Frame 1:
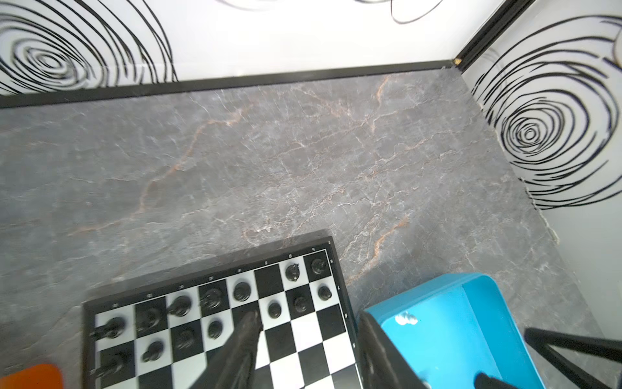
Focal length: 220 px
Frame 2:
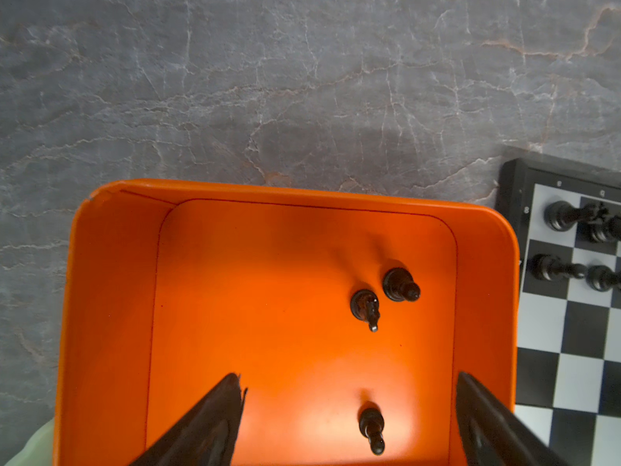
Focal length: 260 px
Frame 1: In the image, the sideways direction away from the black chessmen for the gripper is right.
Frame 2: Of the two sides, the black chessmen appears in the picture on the right.
